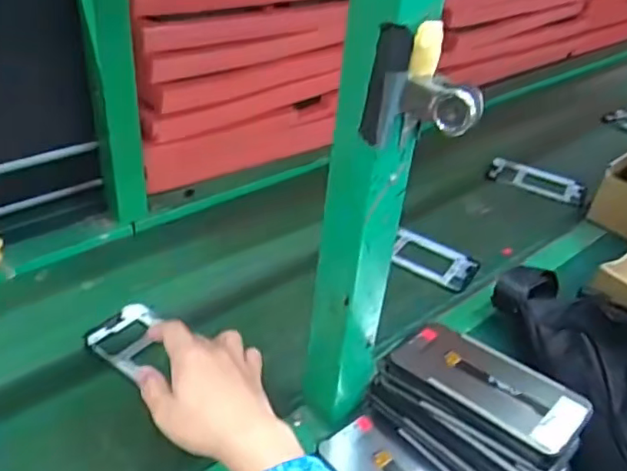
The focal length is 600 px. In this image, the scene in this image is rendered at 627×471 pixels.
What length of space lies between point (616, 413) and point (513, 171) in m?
0.566

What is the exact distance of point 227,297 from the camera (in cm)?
68.3

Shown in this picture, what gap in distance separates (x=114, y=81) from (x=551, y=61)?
1.131 meters

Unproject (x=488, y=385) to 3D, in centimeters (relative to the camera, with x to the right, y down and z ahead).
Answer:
(14.7, 12.6, 50.4)

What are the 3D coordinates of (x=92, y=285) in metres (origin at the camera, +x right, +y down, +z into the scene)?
(-0.258, 0.059, 0.699)

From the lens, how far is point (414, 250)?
0.822m

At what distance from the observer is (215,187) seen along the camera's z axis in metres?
0.877

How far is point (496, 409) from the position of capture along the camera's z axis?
496 mm

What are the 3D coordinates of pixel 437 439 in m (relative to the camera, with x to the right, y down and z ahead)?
(0.105, 0.172, 0.505)

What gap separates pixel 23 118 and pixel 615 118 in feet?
3.490

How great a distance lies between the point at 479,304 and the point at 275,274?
9.62 inches

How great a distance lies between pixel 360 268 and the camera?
0.438 m

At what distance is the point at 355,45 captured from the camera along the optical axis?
35.4 cm

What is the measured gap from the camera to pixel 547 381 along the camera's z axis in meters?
0.501

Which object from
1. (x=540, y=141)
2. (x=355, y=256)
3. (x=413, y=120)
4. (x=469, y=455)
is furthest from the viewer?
(x=540, y=141)

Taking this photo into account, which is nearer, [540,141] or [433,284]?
[433,284]

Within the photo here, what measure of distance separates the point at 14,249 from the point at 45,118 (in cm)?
16.8

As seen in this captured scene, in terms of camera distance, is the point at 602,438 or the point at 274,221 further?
the point at 274,221

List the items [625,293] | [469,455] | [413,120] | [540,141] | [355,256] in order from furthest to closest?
[540,141], [625,293], [469,455], [355,256], [413,120]

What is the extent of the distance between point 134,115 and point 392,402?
441 millimetres

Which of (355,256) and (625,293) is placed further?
(625,293)

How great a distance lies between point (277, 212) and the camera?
793 mm

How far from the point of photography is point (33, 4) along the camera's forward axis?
27.39 inches
